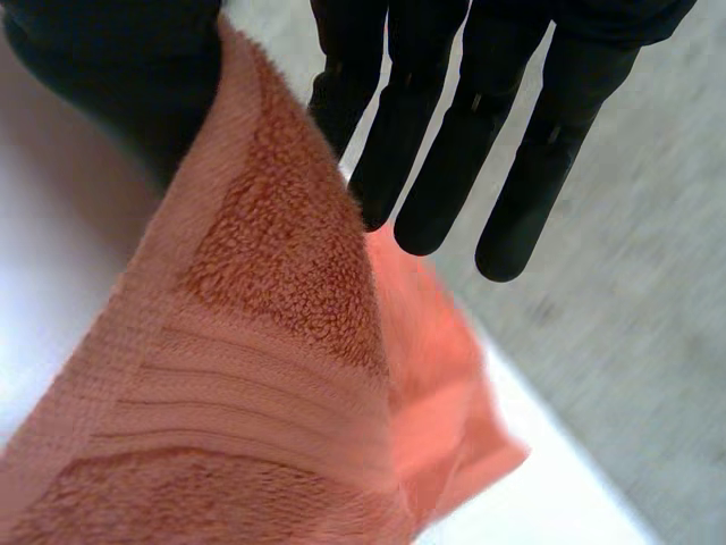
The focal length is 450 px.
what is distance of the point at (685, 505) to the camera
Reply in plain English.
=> 44.0 centimeters or so.
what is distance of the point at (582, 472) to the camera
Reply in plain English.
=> 44.4 centimeters or so.
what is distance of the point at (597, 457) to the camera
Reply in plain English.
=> 48.1 centimeters or so.
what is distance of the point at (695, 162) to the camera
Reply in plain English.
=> 44.3 centimeters or so.
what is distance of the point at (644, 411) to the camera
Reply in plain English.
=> 46.0 centimeters or so.
